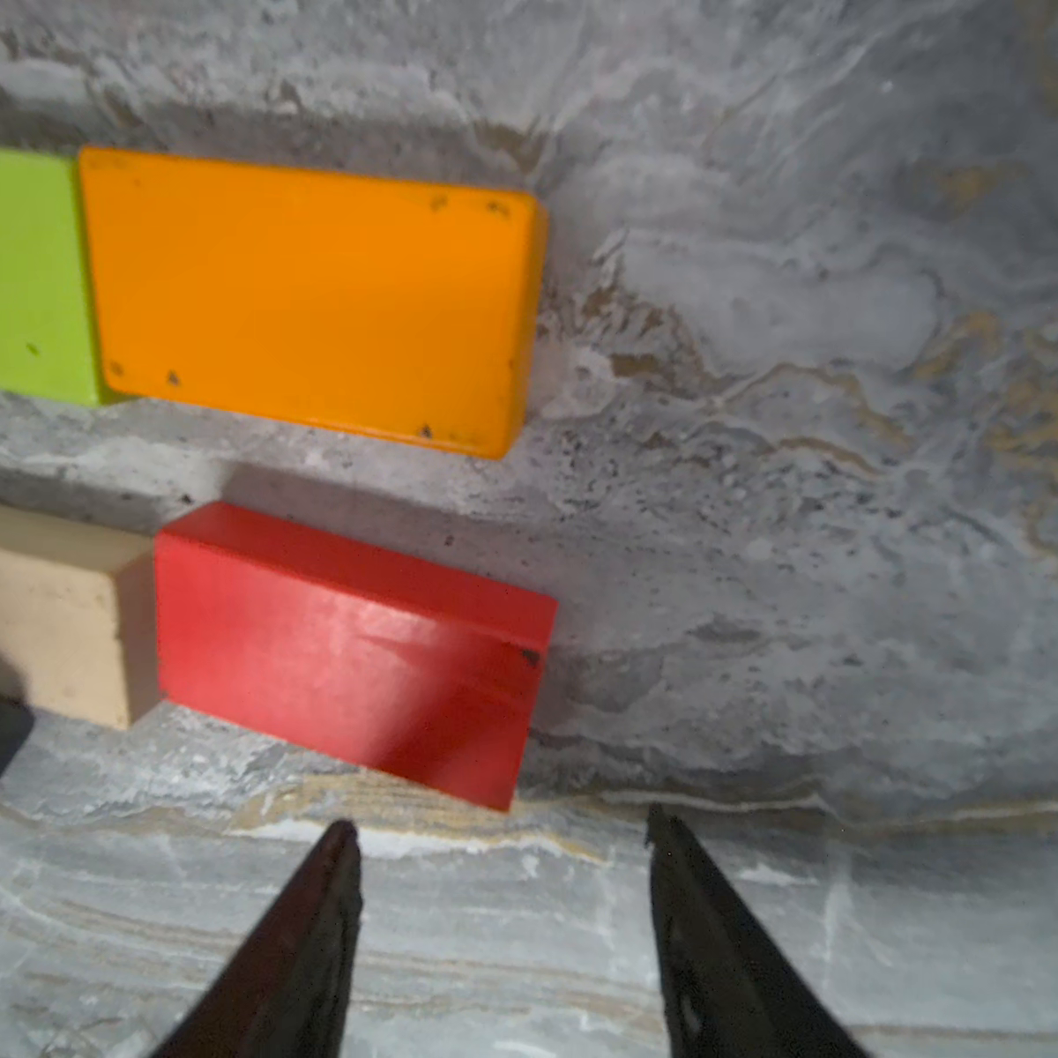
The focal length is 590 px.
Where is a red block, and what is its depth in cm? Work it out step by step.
Position in the image: (339, 644)
Endpoints: (156, 597), (533, 706)
Span in pixels = √((533 − 156)² + (706 − 597)²) = 392 px
Actual span ≈ 6.0 cm
Depth = focal length × actual span / span in pixels = 590 × 6.0 / 392 = 9.0 cm
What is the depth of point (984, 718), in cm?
8.6
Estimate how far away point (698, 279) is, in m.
0.077
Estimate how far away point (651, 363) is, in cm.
8.1
